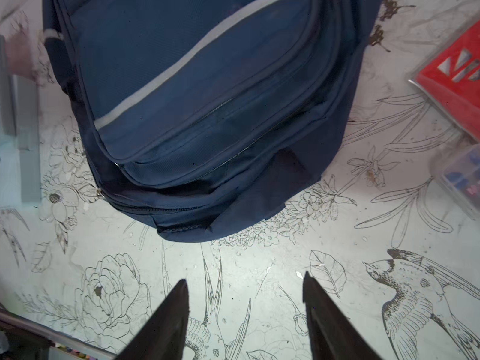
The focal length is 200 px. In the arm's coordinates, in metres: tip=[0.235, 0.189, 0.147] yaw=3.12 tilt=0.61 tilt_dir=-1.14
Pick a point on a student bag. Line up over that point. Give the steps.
Student bag: at (211, 93)
Going straight down, the gripper lands at: (278, 232)
Error right in the image ≈ -0.037 m
Error up in the image ≈ 0.113 m
Image right, in the arm's axes = (cos(yaw), sin(yaw)) = (cos(3.12), sin(3.12)) = (-1.000, 0.022)
Image up, in the arm's axes = (-sin(yaw), cos(yaw)) = (-0.022, -1.000)
Move = error right * image right + error up * image up = -0.037 * (-1.000, 0.022) + 0.113 * (-0.022, -1.000) = (0.035, -0.114) m
New position = tip + move = (0.235, 0.189) + (0.035, -0.114) = (0.270, 0.075) m
Distance to move = sqrt(0.035^2 + (-0.114)^2) = 0.119 m
Lined up to begin with (within 0.02 m)? 0.119 >= 0.02, so no
